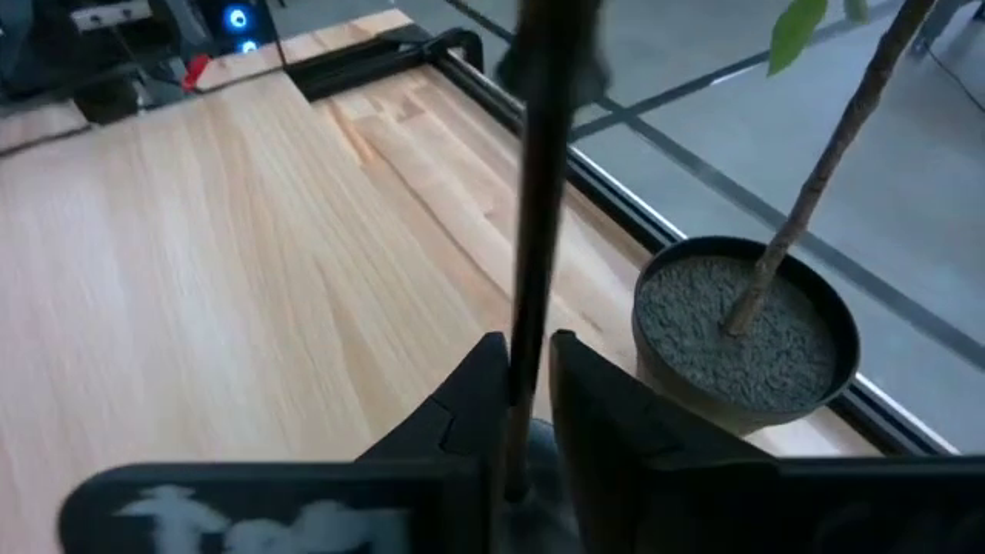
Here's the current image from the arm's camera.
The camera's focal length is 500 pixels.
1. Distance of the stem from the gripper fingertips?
17.7 centimeters
